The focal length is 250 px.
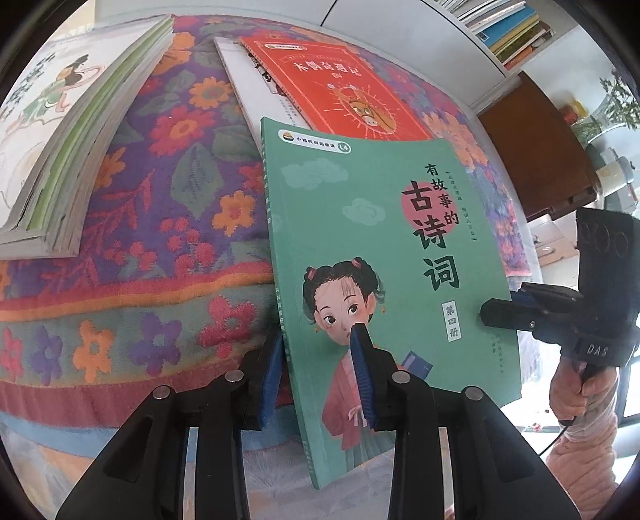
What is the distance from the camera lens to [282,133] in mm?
148

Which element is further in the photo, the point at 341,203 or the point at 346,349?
the point at 341,203

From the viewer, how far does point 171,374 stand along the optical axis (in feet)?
0.31

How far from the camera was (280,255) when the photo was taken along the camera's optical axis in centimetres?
12.5

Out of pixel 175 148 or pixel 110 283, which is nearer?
pixel 110 283

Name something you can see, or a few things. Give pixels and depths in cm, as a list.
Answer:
- white book [250,85]: 16.3 cm
- flower-patterned table cover [160,191]: 11.5 cm

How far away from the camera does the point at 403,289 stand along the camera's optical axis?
135 millimetres

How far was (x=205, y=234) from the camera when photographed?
0.399 feet

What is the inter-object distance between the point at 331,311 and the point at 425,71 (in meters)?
0.63

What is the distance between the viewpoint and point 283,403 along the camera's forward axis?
11.4 centimetres

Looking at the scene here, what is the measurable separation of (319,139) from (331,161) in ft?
0.07

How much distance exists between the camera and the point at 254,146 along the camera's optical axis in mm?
150

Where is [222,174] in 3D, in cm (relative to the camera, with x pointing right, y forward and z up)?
(-5.8, 13.5, 5.6)

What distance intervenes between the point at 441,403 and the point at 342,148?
16.7 centimetres

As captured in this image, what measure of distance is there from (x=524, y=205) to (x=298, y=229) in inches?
24.07

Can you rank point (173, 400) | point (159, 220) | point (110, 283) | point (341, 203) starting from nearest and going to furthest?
point (173, 400) → point (110, 283) → point (159, 220) → point (341, 203)

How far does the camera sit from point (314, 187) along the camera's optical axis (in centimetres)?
14.4

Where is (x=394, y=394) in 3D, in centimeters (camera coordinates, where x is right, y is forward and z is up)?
(2.6, 7.1, -4.3)
